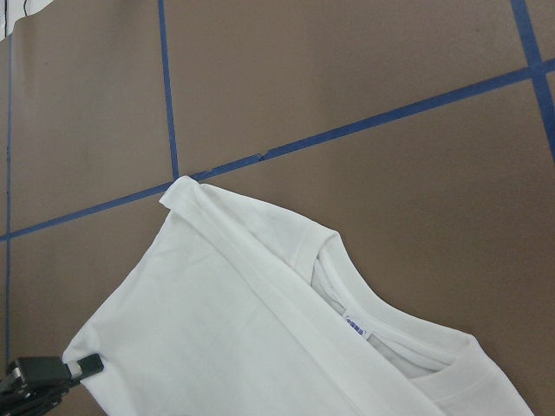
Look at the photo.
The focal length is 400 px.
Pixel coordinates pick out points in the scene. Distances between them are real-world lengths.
Question: What's the straight distance from pixel (386, 358) over to pixel (473, 166)?
Answer: 18.1 centimeters

Question: Quick one: depth of pixel (208, 169)?
Answer: 47.3 centimeters

Question: Find the distance between pixel (406, 111) and the camera.
Answer: 36.9 centimeters

Question: How far is pixel (241, 48) to pixel (137, 94)?
Answer: 17.5 centimeters

Question: How far is pixel (121, 242) from me, looking through this camera?
Answer: 53.0 centimeters

